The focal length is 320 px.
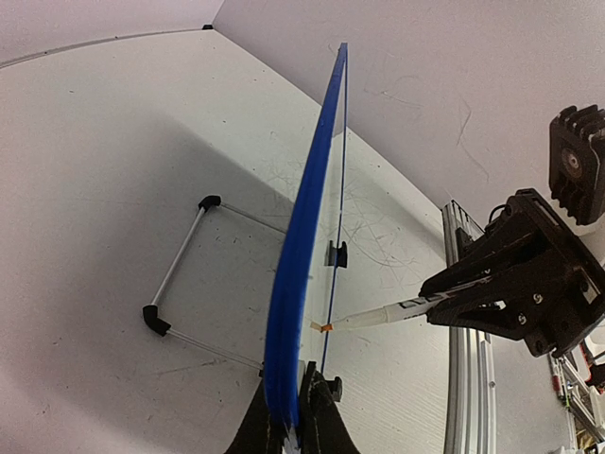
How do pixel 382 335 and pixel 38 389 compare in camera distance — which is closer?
pixel 38 389

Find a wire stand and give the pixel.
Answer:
(178, 256)

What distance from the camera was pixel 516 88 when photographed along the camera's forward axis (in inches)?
21.39

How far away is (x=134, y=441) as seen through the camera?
0.516ft

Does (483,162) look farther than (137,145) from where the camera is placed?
Yes

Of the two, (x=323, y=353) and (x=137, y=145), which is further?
(x=137, y=145)

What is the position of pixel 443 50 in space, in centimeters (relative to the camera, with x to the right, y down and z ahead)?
(31.6, -36.0, 56.6)

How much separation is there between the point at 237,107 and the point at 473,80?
1.631 feet

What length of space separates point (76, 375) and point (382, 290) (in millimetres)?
348

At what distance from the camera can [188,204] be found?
0.310 metres

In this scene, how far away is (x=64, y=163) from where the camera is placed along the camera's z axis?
250mm

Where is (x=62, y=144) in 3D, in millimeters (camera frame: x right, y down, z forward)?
(-233, -77, 260)

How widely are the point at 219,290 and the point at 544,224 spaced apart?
9.84 inches

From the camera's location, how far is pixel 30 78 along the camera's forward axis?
27.6 cm

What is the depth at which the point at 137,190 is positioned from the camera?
11.21 inches

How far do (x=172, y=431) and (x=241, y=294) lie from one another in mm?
135

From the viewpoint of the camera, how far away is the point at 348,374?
28.6 cm

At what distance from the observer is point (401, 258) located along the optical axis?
0.471 metres
